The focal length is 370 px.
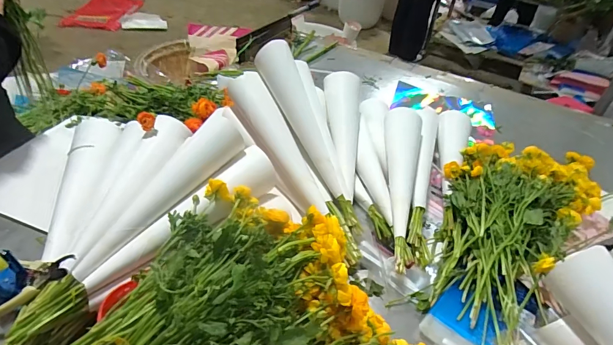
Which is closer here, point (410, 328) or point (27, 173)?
point (410, 328)

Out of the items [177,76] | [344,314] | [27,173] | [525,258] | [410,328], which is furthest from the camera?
[177,76]

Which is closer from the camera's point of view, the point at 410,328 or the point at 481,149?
the point at 410,328

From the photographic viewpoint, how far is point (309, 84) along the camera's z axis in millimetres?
954

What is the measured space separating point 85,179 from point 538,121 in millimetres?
1729

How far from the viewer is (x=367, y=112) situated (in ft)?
3.802

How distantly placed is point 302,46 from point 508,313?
132.9 cm

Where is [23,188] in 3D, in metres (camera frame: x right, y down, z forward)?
(-0.697, 0.040, 0.913)

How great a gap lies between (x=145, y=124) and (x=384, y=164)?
1.938ft

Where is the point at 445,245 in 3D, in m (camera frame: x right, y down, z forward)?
(0.327, 0.172, 0.871)

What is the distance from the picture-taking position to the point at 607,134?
1438 millimetres

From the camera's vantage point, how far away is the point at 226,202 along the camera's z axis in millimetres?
747

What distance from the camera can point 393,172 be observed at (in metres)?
0.922

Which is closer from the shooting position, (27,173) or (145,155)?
(145,155)

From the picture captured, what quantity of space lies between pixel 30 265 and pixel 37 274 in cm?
2.4

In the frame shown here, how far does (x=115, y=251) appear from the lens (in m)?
0.670

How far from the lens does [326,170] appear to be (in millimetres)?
866

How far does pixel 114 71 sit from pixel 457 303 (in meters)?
1.782

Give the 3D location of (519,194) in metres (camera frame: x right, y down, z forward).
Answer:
(0.497, 0.052, 0.865)

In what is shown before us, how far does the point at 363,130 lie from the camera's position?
1.085 m

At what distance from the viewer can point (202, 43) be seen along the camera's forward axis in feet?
7.285

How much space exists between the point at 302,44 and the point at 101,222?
1.232 meters

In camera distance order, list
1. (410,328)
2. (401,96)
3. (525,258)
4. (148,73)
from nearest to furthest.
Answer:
(410,328) → (525,258) → (401,96) → (148,73)
